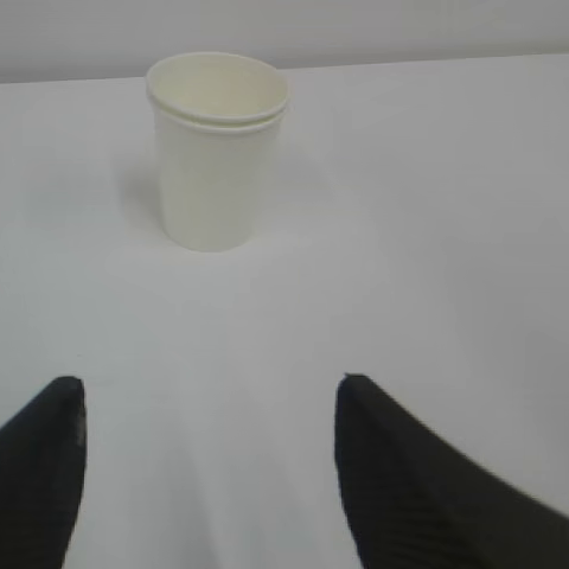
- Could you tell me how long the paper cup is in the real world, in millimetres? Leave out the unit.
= 106
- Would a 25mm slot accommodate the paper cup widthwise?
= no
